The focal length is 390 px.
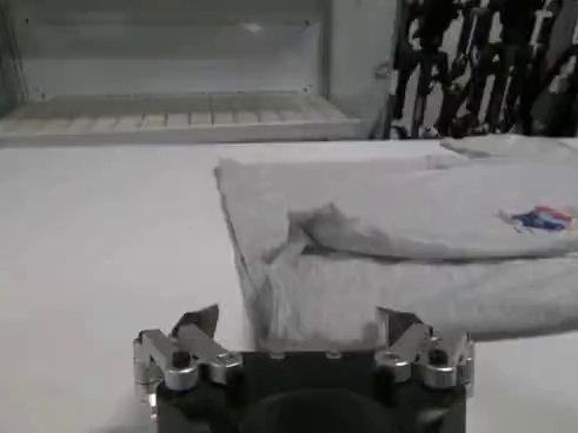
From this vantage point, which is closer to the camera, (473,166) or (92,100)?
(473,166)

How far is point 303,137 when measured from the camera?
0.96 metres

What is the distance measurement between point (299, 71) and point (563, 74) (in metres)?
0.90

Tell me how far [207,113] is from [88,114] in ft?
1.00

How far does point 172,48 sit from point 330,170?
2.891ft

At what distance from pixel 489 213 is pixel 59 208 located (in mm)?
429

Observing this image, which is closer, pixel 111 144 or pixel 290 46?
pixel 111 144

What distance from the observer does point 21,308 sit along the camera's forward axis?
0.815 ft

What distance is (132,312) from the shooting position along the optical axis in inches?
9.82

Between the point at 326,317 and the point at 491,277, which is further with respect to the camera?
the point at 491,277

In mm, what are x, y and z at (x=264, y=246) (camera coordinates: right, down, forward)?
(-21, 25, 324)

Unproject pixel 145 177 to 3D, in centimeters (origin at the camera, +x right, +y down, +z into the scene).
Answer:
(-17.2, -4.7, 45.7)

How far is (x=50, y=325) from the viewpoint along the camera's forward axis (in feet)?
0.77

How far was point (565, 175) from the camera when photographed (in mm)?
500

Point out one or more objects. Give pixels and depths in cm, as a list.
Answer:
- shirt (426,240): 32.6 cm

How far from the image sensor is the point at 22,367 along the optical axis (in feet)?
0.68

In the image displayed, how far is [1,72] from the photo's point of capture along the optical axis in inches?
40.75

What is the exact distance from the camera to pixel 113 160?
0.51 meters
